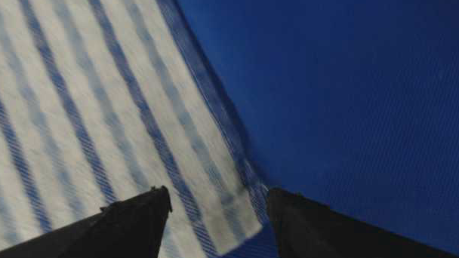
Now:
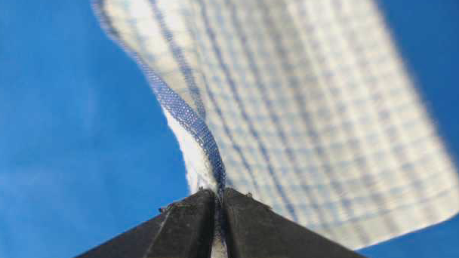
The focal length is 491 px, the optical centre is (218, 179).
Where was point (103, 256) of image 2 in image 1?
on the gripper
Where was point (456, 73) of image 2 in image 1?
out of view
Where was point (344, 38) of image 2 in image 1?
out of view
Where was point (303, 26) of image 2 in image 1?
out of view
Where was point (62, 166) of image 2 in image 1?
out of view
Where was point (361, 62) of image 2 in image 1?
out of view
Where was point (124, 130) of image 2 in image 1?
out of view
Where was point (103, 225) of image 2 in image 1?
out of view
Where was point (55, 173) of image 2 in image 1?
out of view
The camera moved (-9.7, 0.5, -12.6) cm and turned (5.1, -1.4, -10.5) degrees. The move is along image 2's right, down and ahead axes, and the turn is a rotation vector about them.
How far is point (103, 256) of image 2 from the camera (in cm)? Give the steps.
Match in image 1: it moves with the camera, so can't triangulate
Depth by eye ≈ 9.0 cm
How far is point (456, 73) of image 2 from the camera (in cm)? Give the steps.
Match in image 1: out of view, so can't triangulate
Depth by eye ≈ 34.6 cm
